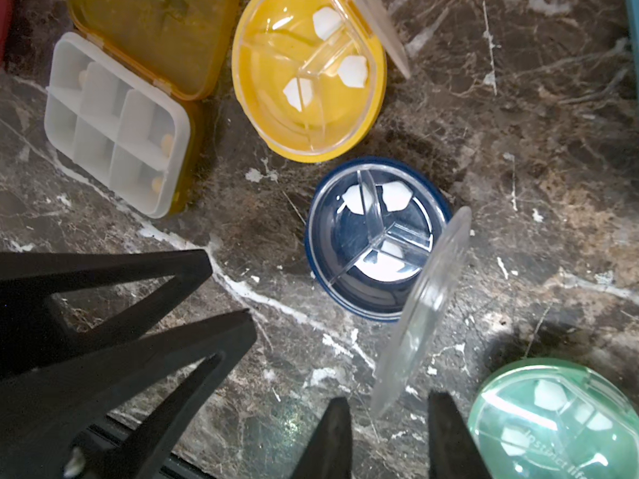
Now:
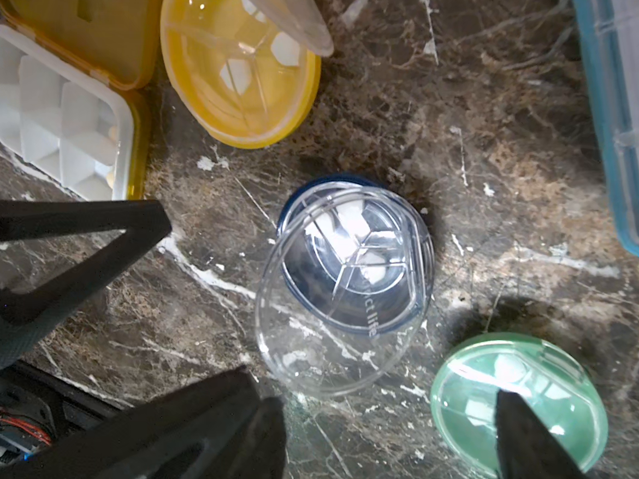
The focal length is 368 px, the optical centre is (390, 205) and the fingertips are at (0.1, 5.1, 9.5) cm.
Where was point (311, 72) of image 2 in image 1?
[377, 94]
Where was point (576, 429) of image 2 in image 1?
[619, 461]
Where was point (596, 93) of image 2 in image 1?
out of view
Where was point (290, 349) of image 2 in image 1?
[321, 366]
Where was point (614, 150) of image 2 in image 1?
out of view
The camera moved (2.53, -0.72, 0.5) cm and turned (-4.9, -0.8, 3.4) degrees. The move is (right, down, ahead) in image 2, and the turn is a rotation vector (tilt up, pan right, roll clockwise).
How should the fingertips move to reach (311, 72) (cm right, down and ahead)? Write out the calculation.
Match in image 1: (377, 94)
Lens distortion: small
Without the rotation = (377, 94) rotated by (4.9, 0.8, -3.4) degrees = (374, 60)
Shift in x = 374 − 311 = 63 px
Pixels from centre = 374 − 390 = -16 px
Depth = (focal length × move right − pixels from centre × move ahead) / shift = (368 × 2.53 − (-16) × 0.5) / 63 = (931.04 − (-8)) / 63 = 939.04 / 63 = 14.9 cm
Right of the camera ≈ -3.2 cm
Down from the camera ≈ -5.0 cm
From the fingertips = (right, down, depth) − fingertips = (-3.2, -5.0, 14.9) − (0.1, 5.1, 9.5) = (-3.3, -10.1, 5.4) cm
Between the fingers? no
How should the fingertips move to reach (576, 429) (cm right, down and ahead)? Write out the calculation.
Match in image 1: (619, 461)
Lens distortion: small
Without the rotation = (619, 461) rotated by (4.9, 0.8, -3.4) degrees = (627, 406)
Shift in x = 627 − 576 = 51 px
Pixels from centre = 627 − 390 = 237 px
Depth = (focal length × move right − pixels from centre × move ahead) / shift = (368 × 2.53 − 237 × 0.5) / 51 = (931.04 − 118.5) / 51 = 812.54 / 51 = 15.9 cm
Right of the camera ≈ 8.1 cm
Down from the camera ≈ 9.0 cm
From the fingertips = (right, down, depth) − fingertips = (8.1, 9.0, 15.9) − (0.1, 5.1, 9.5) = (8.0, 3.9, 6.4) cm
Between the fingers? no
